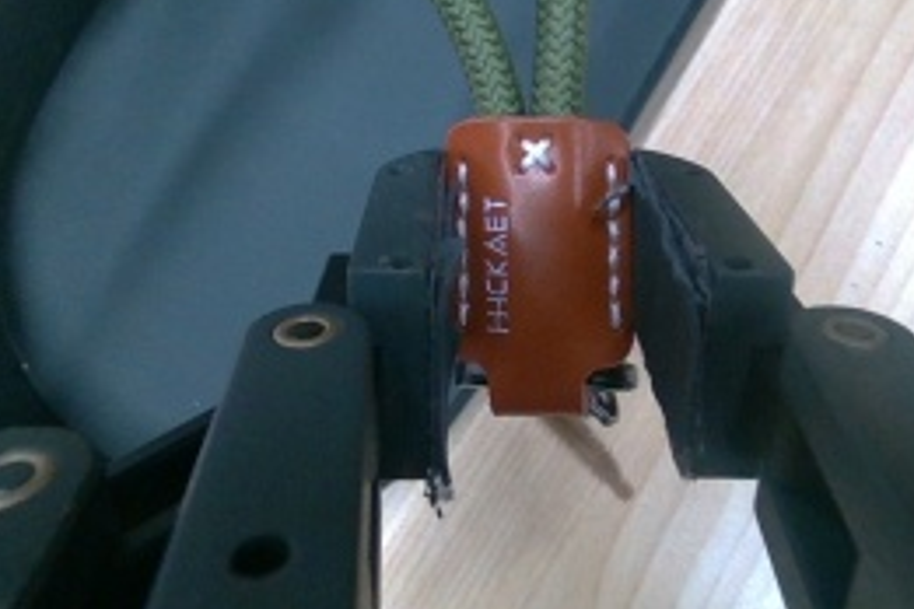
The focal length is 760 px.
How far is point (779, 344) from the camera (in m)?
0.079
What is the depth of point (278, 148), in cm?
21.7
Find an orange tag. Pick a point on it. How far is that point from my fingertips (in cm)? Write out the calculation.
Where the fingertips would meet: pixel (524, 194), depth ≈ 10.8 cm
Orange tag: pixel (534, 166), depth ≈ 9.8 cm
Ahead = object depth - fingertip depth = 9.8 - 10.8 = -1.0 cm
Right of the fingertips ≈ 0.1 cm
Down from the fingertips ≈ -0.3 cm
Total distance = √(ahead² + right² + down²) = √((-1.0)² + 0.1² + (-0.3)²) = 1.0 cm
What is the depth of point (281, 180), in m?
0.217
